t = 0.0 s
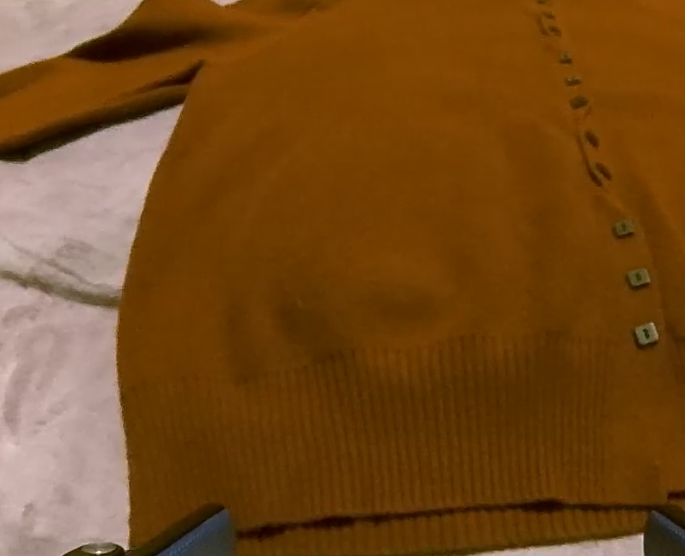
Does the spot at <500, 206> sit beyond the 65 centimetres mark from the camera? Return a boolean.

False

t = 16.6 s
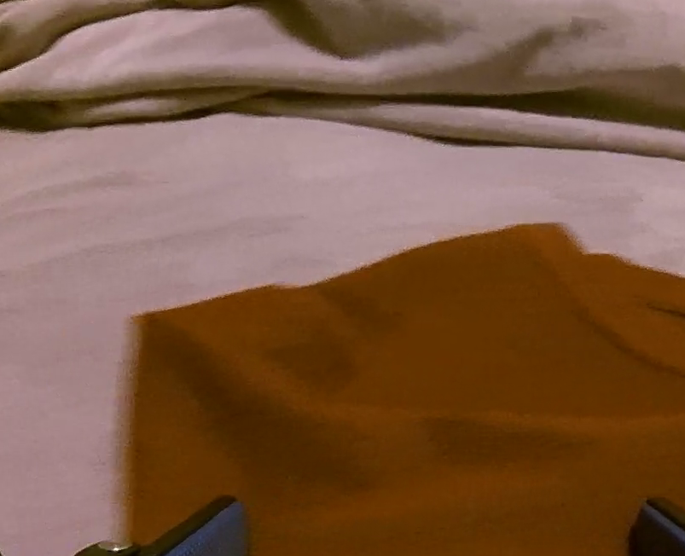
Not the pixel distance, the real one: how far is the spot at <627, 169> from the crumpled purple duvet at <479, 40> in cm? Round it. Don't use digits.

Thirteen centimetres.

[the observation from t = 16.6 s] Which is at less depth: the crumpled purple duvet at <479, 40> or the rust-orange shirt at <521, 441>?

The rust-orange shirt.

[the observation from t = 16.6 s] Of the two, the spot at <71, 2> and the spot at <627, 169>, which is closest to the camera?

The spot at <627, 169>.

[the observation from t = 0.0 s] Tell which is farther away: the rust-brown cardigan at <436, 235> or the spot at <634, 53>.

The spot at <634, 53>.

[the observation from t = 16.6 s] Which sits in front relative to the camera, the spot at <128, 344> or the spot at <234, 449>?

The spot at <234, 449>.

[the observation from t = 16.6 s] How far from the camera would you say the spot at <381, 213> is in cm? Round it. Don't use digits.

Thirty-one centimetres.

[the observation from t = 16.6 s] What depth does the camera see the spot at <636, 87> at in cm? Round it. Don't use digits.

Thirty-eight centimetres.

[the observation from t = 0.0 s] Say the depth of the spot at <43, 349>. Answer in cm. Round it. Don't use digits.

Twenty-nine centimetres.

